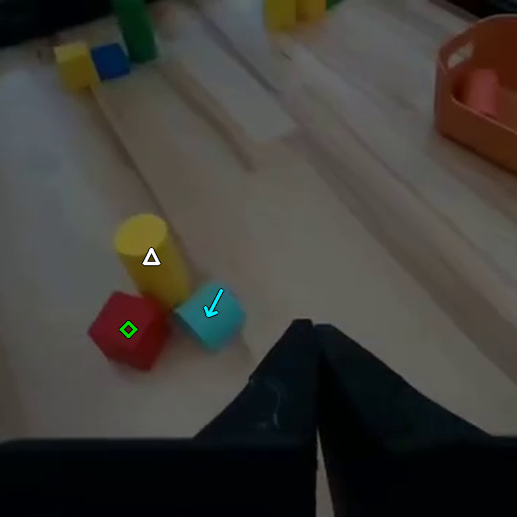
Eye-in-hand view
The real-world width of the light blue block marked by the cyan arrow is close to 3 cm.
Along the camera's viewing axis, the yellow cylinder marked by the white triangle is 25 cm out.
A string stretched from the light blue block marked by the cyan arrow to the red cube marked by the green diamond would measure 5 cm.
